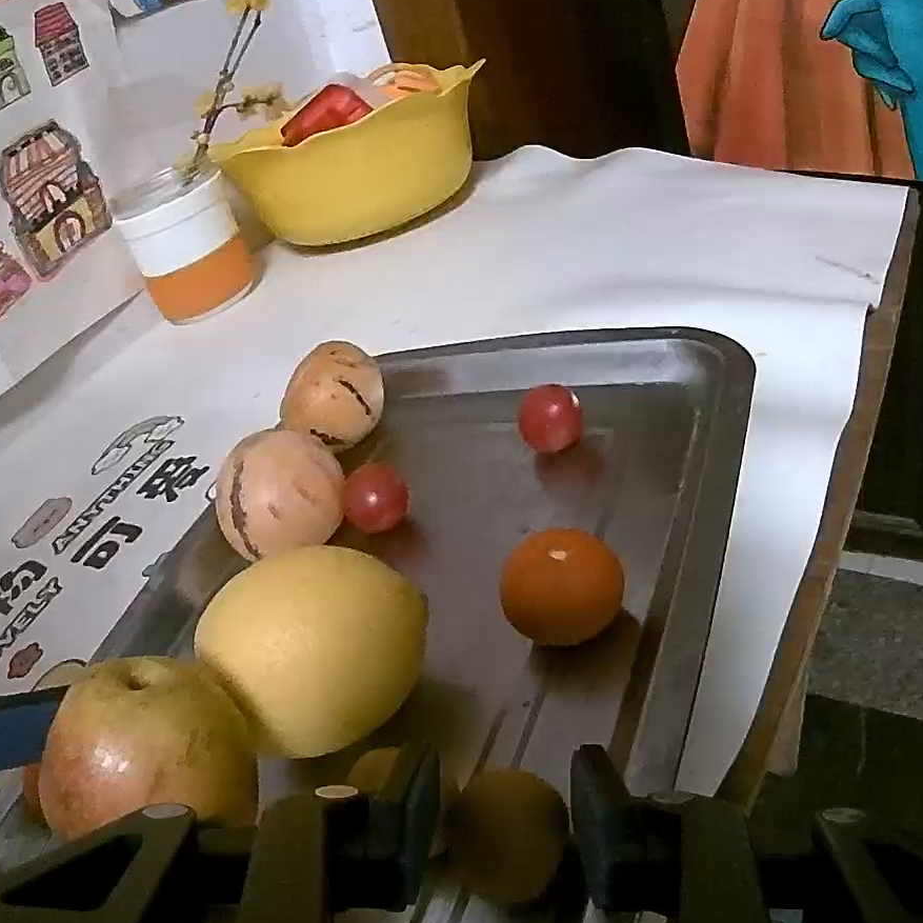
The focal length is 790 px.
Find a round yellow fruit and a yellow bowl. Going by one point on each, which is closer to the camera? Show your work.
Round yellow fruit: at (317, 637), depth ≈ 18.4 cm
Yellow bowl: at (381, 171), depth ≈ 48.3 cm
Comparison: 18.4 < 48.3
Closer to the camera: round yellow fruit
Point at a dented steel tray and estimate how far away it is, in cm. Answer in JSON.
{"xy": [650, 475], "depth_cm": 26.5}
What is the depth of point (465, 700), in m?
0.22
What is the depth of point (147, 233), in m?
0.46
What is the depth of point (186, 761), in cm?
14.7
